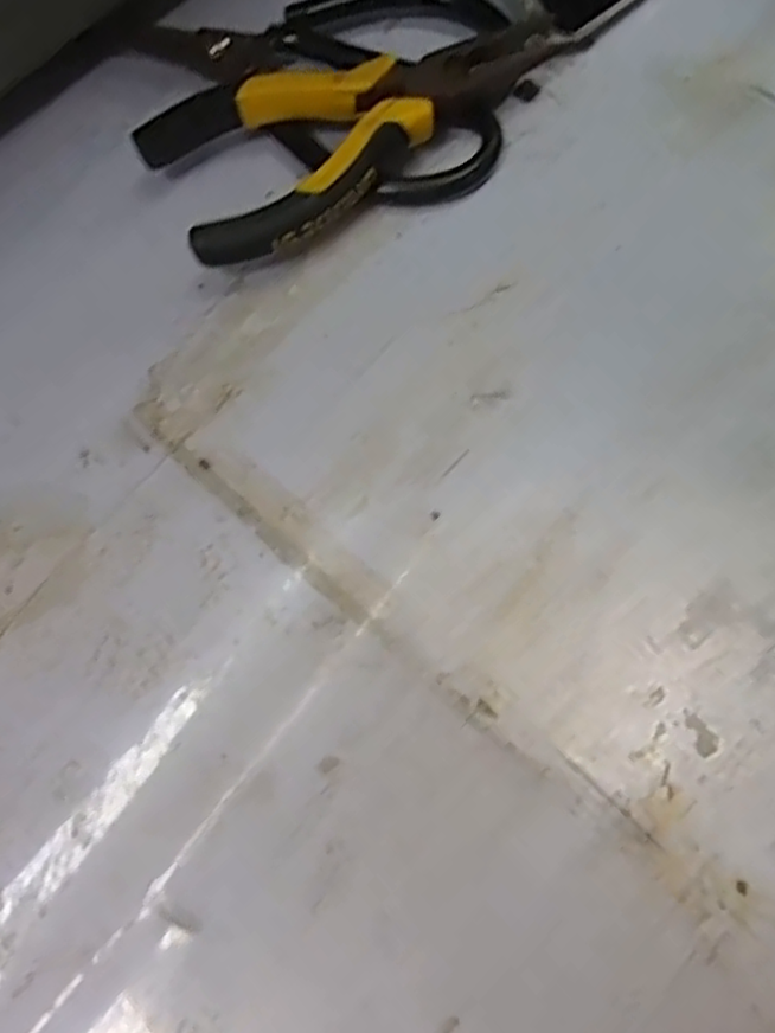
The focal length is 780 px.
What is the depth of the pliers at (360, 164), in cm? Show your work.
Opposite edges: (190, 242), (570, 40)
Real size across the line of sight ≈ 16.0 cm
Size in the image = √((570 − 190)² + (242 − 40)²) = 430 px
Distance = focal length × real size / size in the image = 780 × 16.0 / 430 = 29.0 cm
